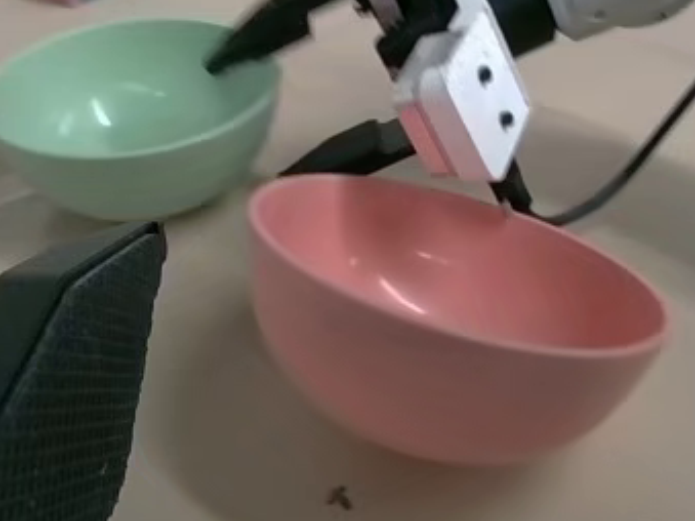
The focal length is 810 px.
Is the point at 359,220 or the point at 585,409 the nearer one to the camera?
the point at 585,409

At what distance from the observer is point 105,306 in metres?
0.08

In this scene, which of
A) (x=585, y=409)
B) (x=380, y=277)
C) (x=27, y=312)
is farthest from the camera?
(x=380, y=277)

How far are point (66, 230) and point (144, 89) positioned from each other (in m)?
0.09

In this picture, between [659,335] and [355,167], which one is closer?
[659,335]

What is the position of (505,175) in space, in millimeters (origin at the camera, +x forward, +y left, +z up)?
(319, -63, 34)

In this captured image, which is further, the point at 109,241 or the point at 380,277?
the point at 380,277

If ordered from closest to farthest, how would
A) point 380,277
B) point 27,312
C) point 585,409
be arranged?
1. point 27,312
2. point 585,409
3. point 380,277

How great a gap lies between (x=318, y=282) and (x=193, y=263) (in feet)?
0.49

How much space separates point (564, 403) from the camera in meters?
0.22

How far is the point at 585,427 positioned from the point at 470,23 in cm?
14.2

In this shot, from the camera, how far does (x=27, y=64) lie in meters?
0.39

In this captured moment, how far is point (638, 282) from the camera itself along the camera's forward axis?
10.91 inches

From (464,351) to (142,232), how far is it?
0.412ft

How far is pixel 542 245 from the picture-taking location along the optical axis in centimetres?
30.9

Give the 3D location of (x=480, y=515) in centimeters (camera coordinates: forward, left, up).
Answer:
(26.4, -4.2, -8.1)

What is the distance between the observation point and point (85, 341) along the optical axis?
77mm

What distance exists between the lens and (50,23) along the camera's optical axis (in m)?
0.57

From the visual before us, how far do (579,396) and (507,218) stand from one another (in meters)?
0.11

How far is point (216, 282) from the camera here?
35.0 cm

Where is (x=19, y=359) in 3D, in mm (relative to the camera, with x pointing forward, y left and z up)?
(66, 26, -8)

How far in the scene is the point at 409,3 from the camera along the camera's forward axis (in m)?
0.32

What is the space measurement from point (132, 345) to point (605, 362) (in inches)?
6.19
